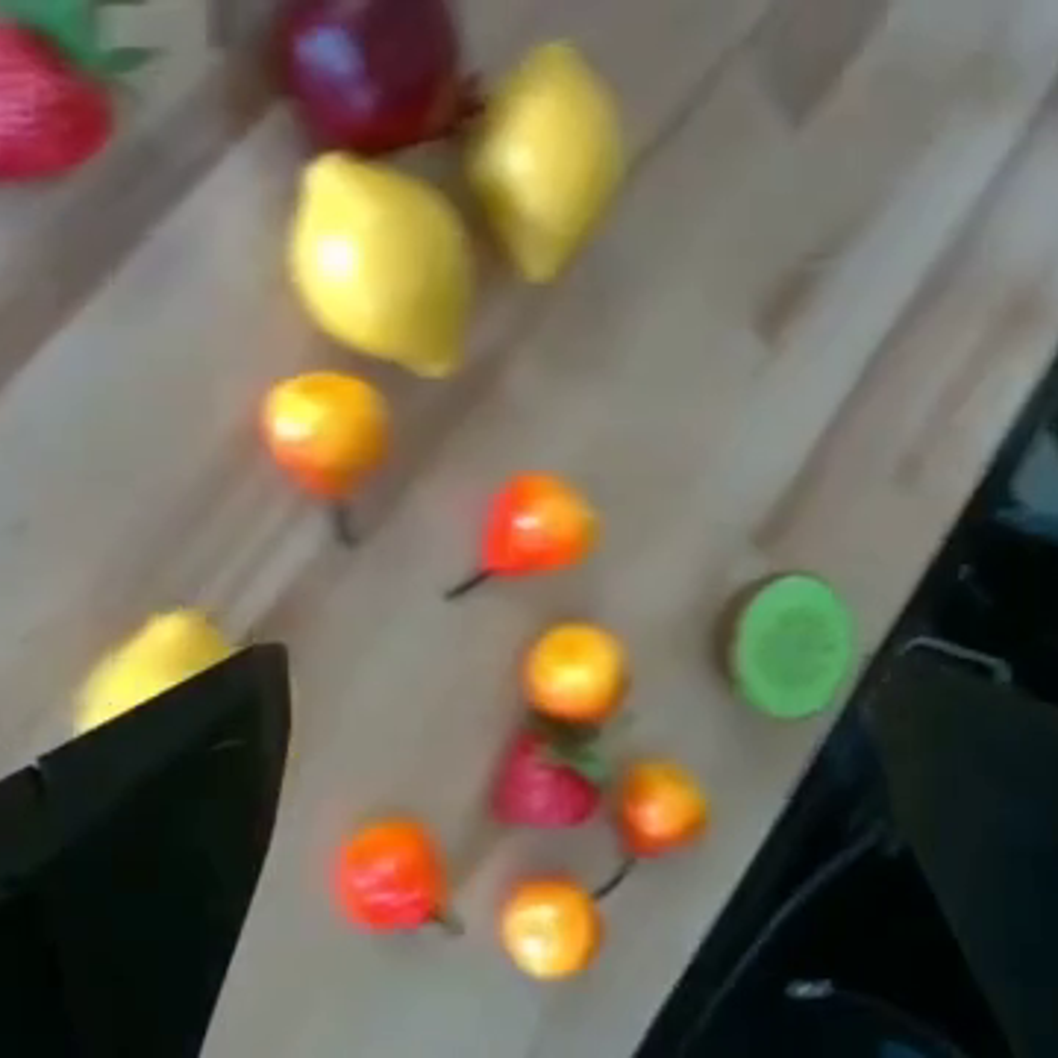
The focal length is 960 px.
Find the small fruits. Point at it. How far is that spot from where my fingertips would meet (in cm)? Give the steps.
Where the fingertips would meet: pixel (582, 703), depth ~ 11.0 cm
Small fruits: pixel (577, 674), depth ~ 29.6 cm
Forward = object depth - fingertip depth = 29.6 - 11.0 = 18.6 cm
Right of the fingertips ~ 1.6 cm
Down from the fingertips ~ 2.4 cm
Total distance = sqrt(forward**2 + right**2 + down**2) = sqrt(18.6**2 + 1.6**2 + 2.4**2) = 18.8 cm
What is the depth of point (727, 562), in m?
0.356
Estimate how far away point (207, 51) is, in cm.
23.9
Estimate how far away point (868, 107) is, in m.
0.364
